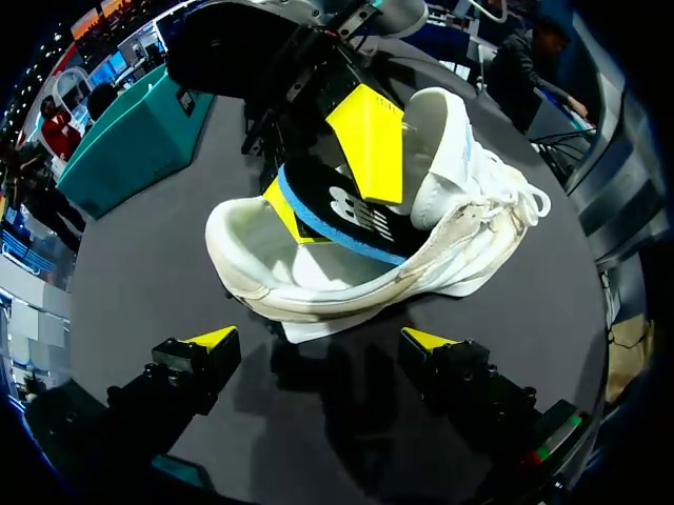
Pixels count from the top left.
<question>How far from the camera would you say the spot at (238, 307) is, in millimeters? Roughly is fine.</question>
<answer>189 mm</answer>
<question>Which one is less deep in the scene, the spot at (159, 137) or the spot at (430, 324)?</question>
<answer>The spot at (430, 324)</answer>
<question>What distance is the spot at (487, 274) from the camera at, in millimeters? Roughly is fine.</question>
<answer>152 mm</answer>
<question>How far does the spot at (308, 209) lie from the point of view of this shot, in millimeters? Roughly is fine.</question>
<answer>88 mm</answer>
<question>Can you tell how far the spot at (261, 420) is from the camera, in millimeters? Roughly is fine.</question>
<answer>147 mm</answer>
